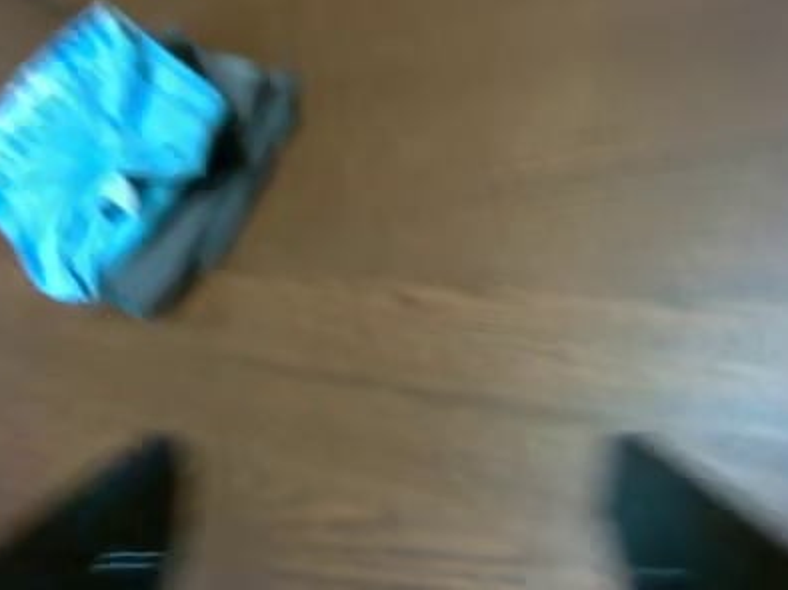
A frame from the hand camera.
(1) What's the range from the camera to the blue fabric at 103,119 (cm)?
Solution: 58.4 cm
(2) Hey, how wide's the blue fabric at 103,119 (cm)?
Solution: 22.9 cm
